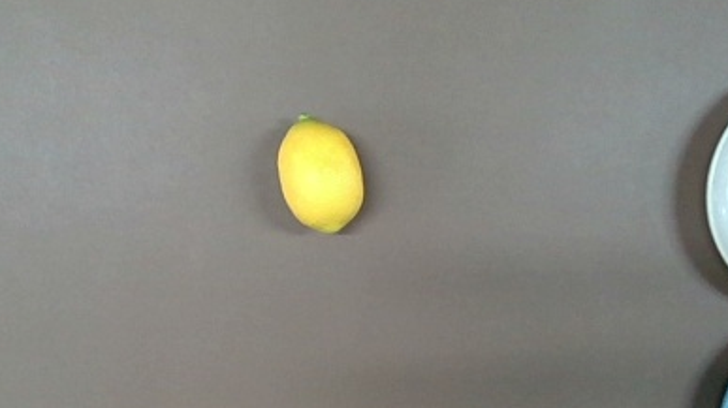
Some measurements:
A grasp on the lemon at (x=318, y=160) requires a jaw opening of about 6.0 cm.
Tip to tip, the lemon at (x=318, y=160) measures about 8.6 cm.
